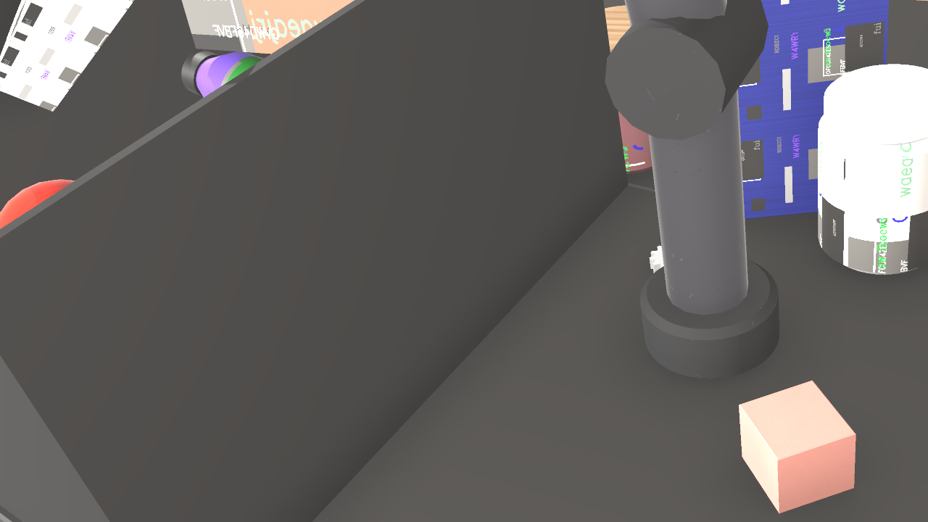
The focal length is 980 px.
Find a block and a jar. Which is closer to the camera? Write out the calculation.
Block: pixel (797, 446), depth ≈ 42.3 cm
Jar: pixel (875, 170), depth ≈ 50.6 cm
Depths: 42.3 < 50.6
Closer to the camera: block
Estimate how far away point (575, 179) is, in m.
0.619
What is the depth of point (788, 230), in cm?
59.9
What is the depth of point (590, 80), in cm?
60.6
